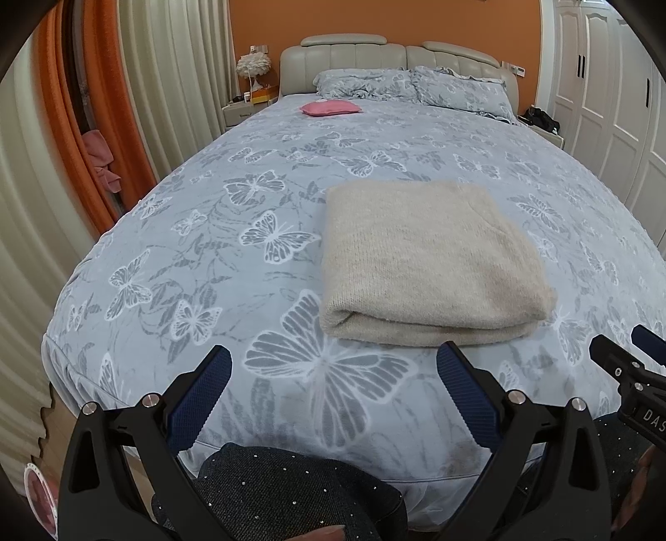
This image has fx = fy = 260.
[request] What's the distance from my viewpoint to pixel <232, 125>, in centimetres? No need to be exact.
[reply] 173 centimetres
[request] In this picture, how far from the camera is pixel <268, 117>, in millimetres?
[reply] 961 millimetres
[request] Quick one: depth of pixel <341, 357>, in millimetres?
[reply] 228 millimetres
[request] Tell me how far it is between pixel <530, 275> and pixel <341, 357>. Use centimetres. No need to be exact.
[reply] 20 centimetres
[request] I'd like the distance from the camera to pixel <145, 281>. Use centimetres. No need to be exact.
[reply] 31 centimetres
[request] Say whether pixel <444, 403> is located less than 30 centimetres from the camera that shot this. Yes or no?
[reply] yes
